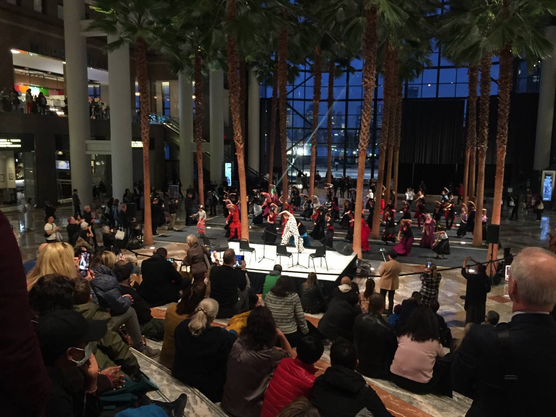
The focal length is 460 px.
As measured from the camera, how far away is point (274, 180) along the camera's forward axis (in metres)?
37.8

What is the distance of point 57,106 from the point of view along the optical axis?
25750mm

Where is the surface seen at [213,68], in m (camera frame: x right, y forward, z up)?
(-3.39, 24.19, 7.37)

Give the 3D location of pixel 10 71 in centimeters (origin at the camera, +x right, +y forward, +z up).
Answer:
(-1372, 2353, 704)

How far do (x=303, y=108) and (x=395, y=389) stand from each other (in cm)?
3750

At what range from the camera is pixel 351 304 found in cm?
669

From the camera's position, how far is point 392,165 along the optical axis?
1411 inches

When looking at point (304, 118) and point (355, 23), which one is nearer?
point (355, 23)

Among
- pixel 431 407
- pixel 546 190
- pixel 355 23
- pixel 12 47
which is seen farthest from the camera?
pixel 546 190

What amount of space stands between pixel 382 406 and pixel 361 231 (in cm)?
1193

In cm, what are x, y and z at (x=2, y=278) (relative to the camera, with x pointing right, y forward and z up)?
(-73, 121, -19)

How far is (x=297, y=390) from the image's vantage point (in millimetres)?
3766

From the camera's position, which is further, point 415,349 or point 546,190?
point 546,190

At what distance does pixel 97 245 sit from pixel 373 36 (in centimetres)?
1093

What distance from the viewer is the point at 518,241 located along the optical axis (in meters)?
18.0

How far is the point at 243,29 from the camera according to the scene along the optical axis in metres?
14.1

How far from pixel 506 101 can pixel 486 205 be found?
1718 centimetres

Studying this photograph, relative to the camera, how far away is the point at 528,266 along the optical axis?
87.4 inches

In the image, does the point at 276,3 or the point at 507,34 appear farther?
the point at 276,3

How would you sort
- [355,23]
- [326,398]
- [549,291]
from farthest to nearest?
[355,23] > [326,398] > [549,291]

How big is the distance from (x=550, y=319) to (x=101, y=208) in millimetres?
20905

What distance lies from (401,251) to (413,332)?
1063 cm

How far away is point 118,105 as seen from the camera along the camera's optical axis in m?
21.4
